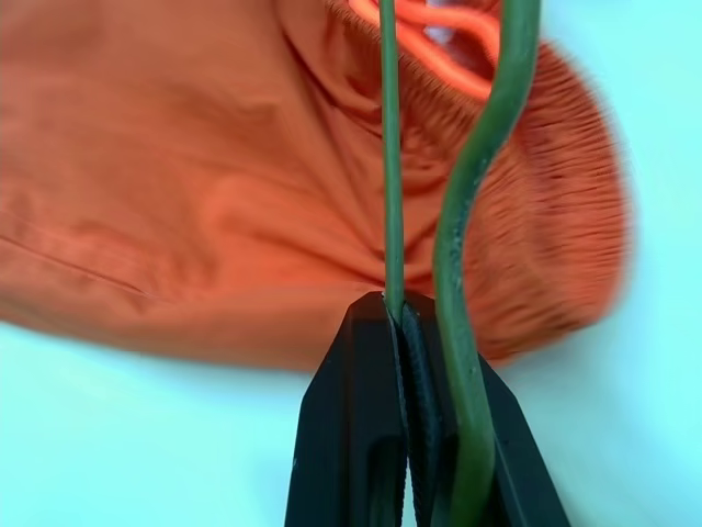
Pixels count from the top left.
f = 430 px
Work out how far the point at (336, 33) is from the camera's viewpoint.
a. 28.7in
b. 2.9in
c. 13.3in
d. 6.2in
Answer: d
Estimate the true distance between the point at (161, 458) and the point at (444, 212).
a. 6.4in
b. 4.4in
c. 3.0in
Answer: b
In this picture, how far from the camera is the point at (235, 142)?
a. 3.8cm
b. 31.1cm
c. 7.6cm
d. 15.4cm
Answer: d
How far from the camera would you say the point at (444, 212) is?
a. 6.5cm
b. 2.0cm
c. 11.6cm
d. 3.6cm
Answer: a
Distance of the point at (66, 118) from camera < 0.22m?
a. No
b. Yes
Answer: b
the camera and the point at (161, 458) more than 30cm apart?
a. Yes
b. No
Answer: b
